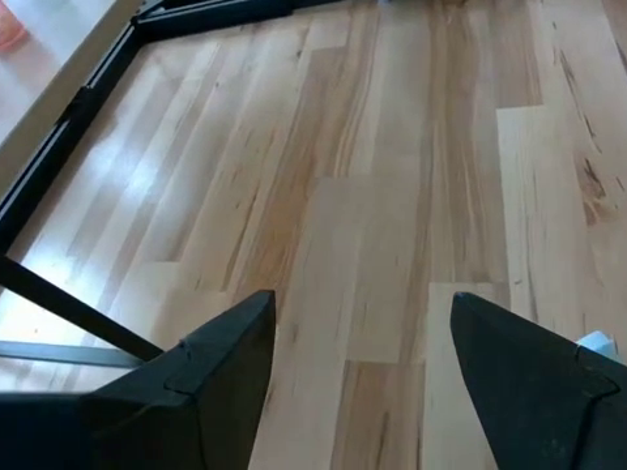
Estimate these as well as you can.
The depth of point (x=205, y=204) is 337 mm.
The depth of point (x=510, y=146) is 280 mm.
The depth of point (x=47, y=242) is 368 mm.
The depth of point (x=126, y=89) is 486 mm.
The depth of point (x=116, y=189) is 383 mm.
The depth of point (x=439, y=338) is 221 mm.
